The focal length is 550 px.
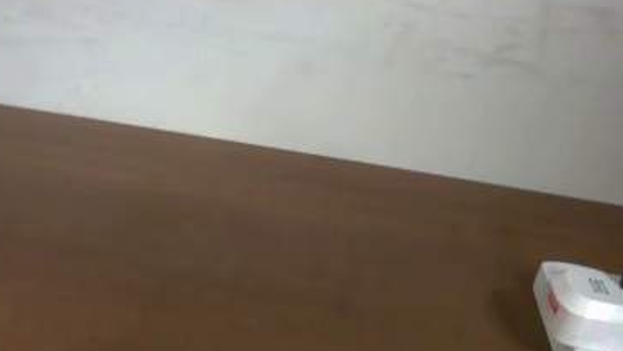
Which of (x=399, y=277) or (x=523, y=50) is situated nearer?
(x=399, y=277)

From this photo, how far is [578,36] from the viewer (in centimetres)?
55.0

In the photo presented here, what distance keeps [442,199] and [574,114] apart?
0.158 metres

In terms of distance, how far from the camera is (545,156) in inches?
23.67

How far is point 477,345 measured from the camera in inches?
14.86

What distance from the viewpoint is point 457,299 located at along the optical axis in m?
0.421

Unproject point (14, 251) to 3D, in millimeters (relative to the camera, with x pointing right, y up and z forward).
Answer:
(-226, -58, 400)

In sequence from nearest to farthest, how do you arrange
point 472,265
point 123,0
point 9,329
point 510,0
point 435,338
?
point 9,329 < point 435,338 < point 472,265 < point 510,0 < point 123,0

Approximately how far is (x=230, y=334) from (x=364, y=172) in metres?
0.301

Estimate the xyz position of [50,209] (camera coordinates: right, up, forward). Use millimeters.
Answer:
(-227, -29, 462)

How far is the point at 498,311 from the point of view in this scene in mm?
415

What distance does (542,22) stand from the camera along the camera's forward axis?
54.9 cm

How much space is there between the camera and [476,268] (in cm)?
46.5

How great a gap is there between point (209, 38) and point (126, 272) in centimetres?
29.6

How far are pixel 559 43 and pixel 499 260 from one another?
0.226 meters

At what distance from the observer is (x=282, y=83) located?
605mm

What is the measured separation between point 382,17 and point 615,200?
1.042 feet

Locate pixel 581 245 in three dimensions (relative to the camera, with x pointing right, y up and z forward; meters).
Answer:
(0.248, -0.065, 0.524)

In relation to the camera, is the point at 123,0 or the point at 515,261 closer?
the point at 515,261

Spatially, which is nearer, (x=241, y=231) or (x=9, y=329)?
(x=9, y=329)

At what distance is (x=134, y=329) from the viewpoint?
34.5 centimetres

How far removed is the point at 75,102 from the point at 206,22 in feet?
0.641

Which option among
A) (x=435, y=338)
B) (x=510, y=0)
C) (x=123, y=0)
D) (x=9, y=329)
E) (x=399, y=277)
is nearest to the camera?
(x=9, y=329)
